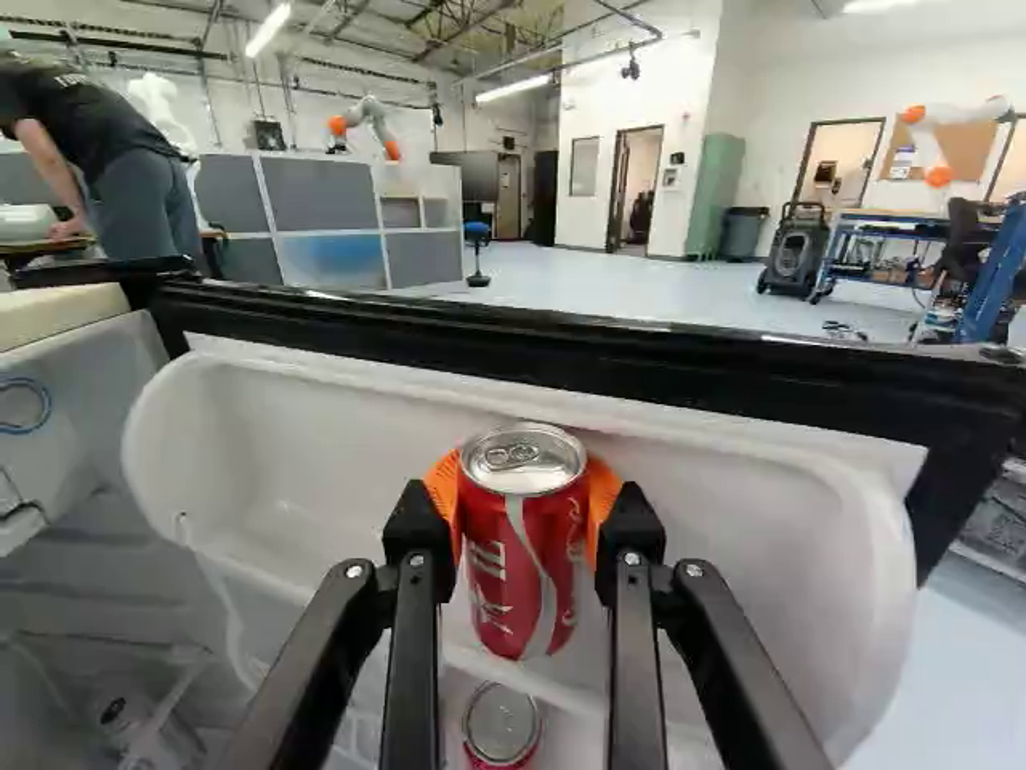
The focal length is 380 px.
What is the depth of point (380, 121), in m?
3.35
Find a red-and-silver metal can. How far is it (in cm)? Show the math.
Location: (523, 562)
Edges: (523, 422), (523, 658)
Apparent span = 658 - 422 = 236 px
Physical span ≈ 10.7 cm
Distance from the camera = focal length · physical span / apparent span = 380 · 10.7 / 236 = 17.2 cm
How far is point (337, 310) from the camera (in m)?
0.22
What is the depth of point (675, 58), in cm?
577.9
